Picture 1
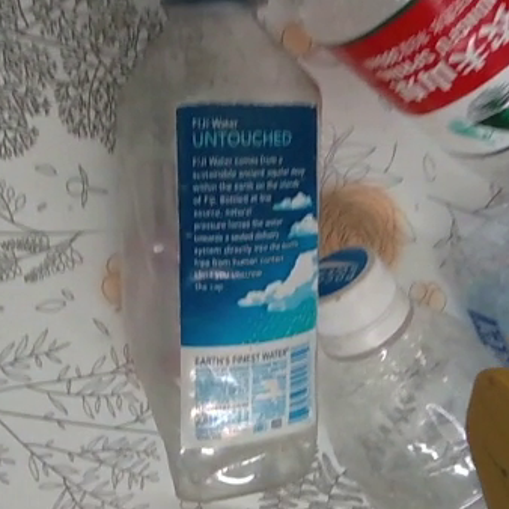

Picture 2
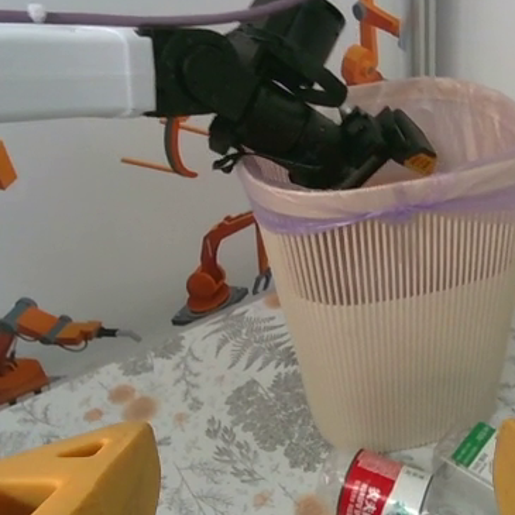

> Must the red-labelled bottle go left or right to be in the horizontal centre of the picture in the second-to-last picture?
Left
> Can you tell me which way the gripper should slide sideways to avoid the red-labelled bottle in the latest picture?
Left
